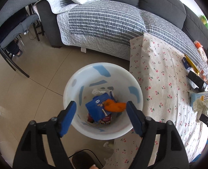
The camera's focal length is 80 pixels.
Tell me how far into the scene the white bin at column 136, row 82 sits, measured from the camera.
1. 20.1 cm 2. 7.3 cm 3. 12.1 cm 4. 33.5 cm
Answer: 1.
Tell me how far into the scene the orange scrap at column 115, row 106 sits, measured from the camera.
1. 25.5 cm 2. 15.6 cm
Answer: 1.
Tell me how far into the scene the surface at column 51, row 80 sits, measured from the camera.
1. 25.9 cm 2. 51.6 cm 3. 102.6 cm
Answer: 2.
Tell me how far into the scene the surface at column 111, row 146 sits, measured from the camera.
1. 65.0 cm 2. 33.0 cm 3. 91.2 cm 4. 46.3 cm
Answer: 2.
